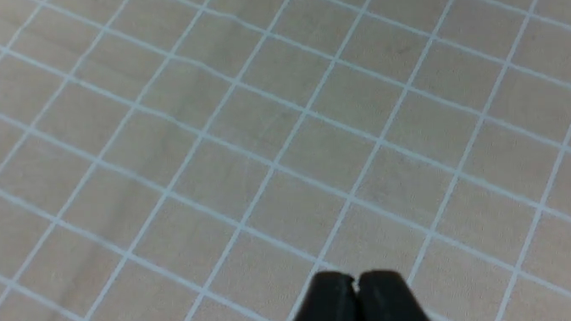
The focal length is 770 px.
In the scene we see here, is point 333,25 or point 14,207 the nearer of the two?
point 14,207

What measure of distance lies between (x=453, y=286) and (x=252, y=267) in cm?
10.7

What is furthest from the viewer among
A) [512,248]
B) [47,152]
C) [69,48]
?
[69,48]

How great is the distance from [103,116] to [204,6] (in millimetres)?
97

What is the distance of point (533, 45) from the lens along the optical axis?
460 mm

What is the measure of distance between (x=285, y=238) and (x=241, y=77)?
0.109 meters

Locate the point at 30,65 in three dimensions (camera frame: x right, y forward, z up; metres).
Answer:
(-0.159, 0.491, 0.060)

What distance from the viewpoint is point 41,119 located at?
472 millimetres

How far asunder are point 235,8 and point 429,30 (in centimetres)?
12.5

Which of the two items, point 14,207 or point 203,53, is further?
point 203,53

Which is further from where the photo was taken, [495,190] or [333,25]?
[333,25]

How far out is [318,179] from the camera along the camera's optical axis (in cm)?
43.5

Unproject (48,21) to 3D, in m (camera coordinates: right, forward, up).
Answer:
(-0.153, 0.505, 0.090)

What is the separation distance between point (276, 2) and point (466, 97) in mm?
138

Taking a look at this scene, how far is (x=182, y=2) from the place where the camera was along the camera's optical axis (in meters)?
0.501

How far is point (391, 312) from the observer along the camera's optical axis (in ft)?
0.328

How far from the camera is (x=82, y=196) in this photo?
1.465ft

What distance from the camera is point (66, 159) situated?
45.8 cm

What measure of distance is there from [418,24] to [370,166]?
0.103m

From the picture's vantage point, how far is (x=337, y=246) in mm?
416

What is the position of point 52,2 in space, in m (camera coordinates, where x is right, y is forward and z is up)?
(-0.152, 0.512, 0.104)

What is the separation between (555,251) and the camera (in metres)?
0.402

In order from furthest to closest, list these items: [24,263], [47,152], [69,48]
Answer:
[69,48] > [47,152] > [24,263]
